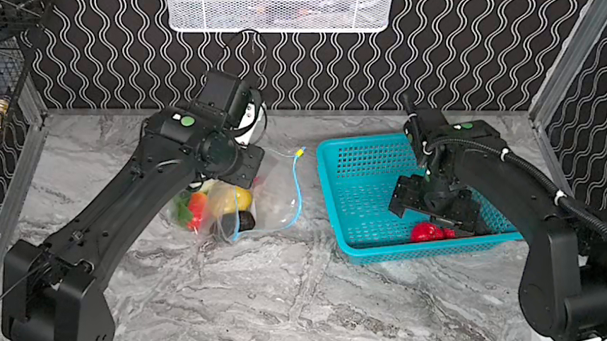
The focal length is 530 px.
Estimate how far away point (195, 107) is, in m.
0.670
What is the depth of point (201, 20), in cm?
91.8
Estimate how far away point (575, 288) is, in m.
0.533
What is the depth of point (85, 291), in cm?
45.9
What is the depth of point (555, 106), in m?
1.209
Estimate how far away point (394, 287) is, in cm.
96.0
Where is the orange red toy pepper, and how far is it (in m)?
(198, 210), 0.984 m
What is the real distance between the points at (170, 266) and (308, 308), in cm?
26.6
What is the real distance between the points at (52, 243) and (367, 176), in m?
0.730
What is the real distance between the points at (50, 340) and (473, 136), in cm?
55.9
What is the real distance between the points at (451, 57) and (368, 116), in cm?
22.1
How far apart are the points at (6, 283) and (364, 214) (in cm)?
72.1
